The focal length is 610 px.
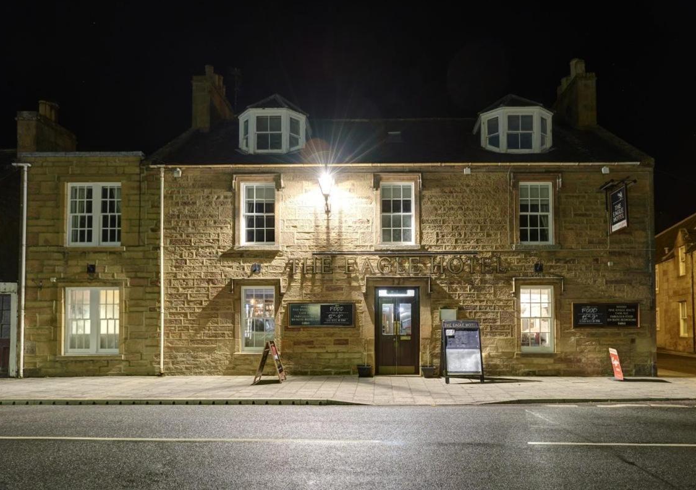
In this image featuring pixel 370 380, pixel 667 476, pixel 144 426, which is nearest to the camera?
pixel 667 476

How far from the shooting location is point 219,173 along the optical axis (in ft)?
59.9

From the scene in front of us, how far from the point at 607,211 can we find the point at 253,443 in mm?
13406

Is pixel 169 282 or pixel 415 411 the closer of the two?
pixel 415 411

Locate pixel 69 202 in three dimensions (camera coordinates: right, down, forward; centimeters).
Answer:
(-844, -128, 1840)

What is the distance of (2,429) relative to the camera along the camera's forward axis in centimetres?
1021

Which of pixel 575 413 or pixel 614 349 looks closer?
pixel 575 413

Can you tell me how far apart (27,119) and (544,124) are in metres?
16.2

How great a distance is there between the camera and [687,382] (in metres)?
16.6

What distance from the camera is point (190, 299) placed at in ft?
59.1

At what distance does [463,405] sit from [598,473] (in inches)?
226

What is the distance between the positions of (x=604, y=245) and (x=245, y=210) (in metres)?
10.7

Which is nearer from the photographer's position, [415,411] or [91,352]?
[415,411]

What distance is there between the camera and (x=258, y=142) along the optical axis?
63.1 feet

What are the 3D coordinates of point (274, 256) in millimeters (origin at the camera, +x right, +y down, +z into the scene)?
(-2171, 338, 18000)

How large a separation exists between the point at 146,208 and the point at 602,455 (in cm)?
1437

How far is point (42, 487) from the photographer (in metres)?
6.70

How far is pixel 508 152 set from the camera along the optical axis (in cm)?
1886

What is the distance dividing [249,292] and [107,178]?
5.50 metres

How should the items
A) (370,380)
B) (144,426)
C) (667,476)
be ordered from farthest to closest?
(370,380) > (144,426) > (667,476)

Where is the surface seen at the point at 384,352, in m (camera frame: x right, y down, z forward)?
(1.07, 3.17, 17.94)

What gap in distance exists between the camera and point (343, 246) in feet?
59.0

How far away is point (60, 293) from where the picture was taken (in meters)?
18.1
